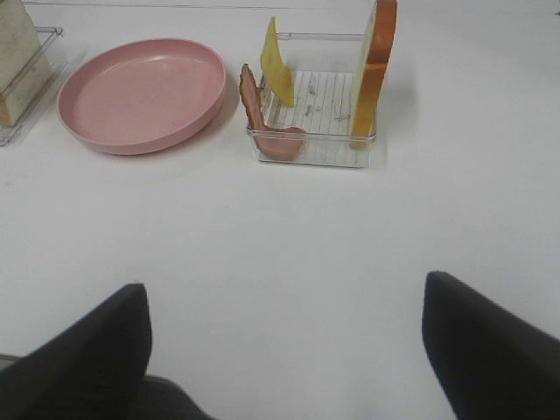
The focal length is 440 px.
**Question:** What is the depth value of the surface at (345,17)?
**Answer:** 66.5 centimeters

**Question:** How far does the surface at (290,276) lie from the point of view of this shot?
**Answer:** 39.5 centimeters

**Question:** For the surface at (329,406) and the plate at (140,92), which is farther from the camera?
**Answer:** the plate at (140,92)

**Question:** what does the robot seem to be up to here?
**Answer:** it looks like it's getting ready to pick up or sort pieces of play food.

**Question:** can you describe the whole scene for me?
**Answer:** a gripper with two dark fingers is looking out over a mostly empty white table. toward the back there's a pink oval dish and a wire basket holding what look like food pieces in yellow, reddish brown and tan. part of another rack with a beige item shows at the left edge.

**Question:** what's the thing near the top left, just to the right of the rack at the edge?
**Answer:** a pink oval plate

**Question:** In terms of distance to the camera, which is greater: the surface at (91,52) or the surface at (458,79)?
**Answer:** the surface at (91,52)

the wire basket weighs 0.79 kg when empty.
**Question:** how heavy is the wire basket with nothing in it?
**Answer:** 0.79 kg

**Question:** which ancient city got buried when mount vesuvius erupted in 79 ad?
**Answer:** pompeii was buried by the eruption, along with nearby herculaneum.

